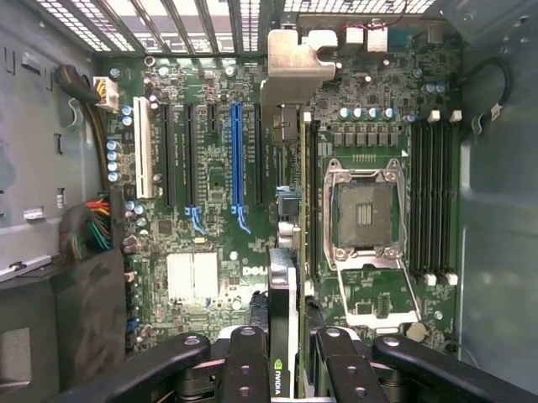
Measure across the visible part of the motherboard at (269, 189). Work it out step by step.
True span ≈ 30.6 cm
Opposite edges: (123, 191), (457, 188)
Span in the image = √((457 - 123)² + (191 - 188)²) = 334 px
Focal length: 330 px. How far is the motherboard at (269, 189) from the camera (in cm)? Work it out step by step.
Depth = focal length × true span / span in the image = 330 × 30.6 / 334 = 30.2 cm
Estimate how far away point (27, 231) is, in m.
0.199
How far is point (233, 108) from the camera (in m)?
0.290
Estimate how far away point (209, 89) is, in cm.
29.3
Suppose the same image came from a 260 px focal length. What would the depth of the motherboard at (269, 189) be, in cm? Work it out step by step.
Depth = focal length × true span / span in the image = 260 × 30.6 / 334 = 23.8 cm
